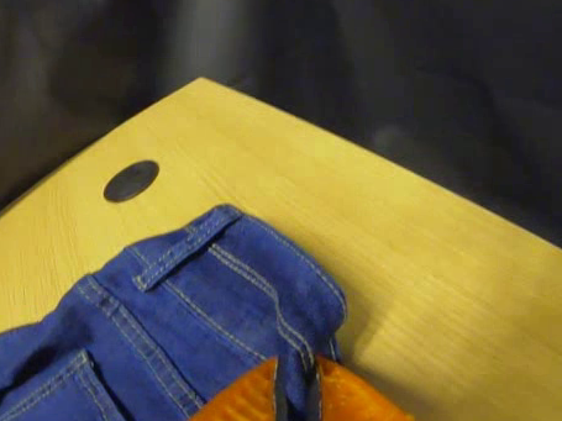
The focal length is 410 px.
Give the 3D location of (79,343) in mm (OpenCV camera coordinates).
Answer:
(-112, 85, 187)

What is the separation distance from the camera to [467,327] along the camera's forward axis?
0.515 feet

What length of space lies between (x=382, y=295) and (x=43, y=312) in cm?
22.1

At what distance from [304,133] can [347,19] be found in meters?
0.393

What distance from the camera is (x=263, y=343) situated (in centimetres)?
16.3

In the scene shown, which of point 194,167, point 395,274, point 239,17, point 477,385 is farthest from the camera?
point 239,17

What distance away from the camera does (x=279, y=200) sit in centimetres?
25.7

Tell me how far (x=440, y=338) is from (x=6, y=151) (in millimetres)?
430

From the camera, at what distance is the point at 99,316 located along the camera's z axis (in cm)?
19.9

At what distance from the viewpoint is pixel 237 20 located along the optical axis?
19.20 inches

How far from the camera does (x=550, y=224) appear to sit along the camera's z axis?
61.8 centimetres

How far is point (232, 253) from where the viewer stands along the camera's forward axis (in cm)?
20.7

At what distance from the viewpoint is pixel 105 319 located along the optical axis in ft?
0.645

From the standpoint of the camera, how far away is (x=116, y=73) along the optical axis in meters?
0.413

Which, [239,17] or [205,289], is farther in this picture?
[239,17]

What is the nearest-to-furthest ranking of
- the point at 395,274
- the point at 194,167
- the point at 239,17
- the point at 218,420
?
the point at 218,420 → the point at 395,274 → the point at 194,167 → the point at 239,17

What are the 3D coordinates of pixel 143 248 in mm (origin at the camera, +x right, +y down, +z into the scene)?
(-81, 26, 222)

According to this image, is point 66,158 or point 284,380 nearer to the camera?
point 284,380

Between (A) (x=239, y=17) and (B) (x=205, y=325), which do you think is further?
(A) (x=239, y=17)

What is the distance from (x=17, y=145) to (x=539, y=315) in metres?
0.470

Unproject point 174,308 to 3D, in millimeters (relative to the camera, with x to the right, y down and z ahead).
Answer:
(-54, 57, 192)

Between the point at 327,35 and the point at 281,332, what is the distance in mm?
592
